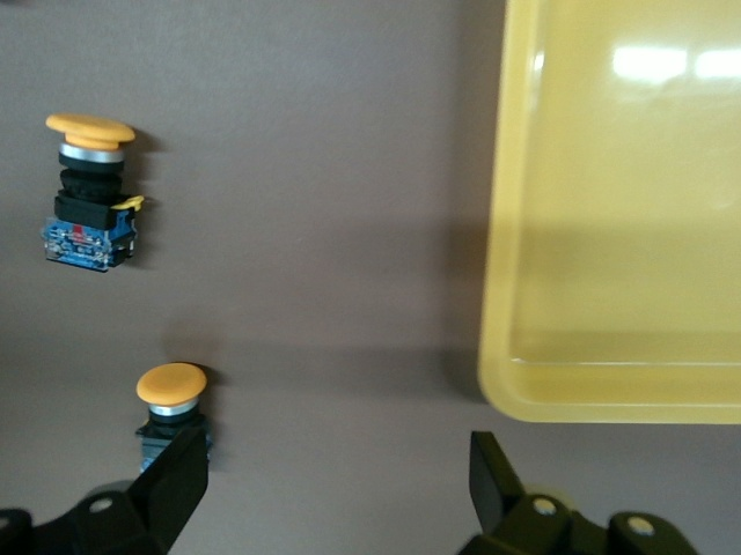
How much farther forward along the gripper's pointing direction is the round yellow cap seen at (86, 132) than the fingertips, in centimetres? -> 6.9 centimetres or so.
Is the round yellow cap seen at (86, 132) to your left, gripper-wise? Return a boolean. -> true
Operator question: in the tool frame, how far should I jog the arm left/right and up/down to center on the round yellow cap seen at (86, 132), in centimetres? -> Shift 12.9 centimetres left and 12.5 centimetres up.
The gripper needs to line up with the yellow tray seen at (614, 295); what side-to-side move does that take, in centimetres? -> Close to 15.8 centimetres right.
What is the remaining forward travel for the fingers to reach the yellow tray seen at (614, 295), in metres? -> That'd be 0.110 metres.
